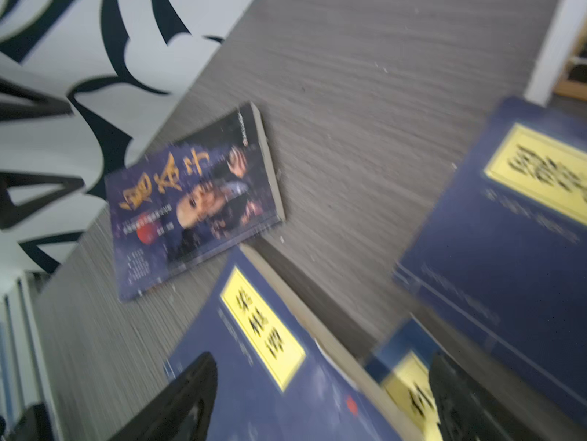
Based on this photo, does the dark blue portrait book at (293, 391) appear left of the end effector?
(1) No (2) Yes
(2)
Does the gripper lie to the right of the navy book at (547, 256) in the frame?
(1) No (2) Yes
(1)
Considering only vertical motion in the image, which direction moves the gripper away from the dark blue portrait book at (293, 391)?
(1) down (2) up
(2)
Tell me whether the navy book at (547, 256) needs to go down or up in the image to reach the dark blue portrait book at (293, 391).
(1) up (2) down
(2)
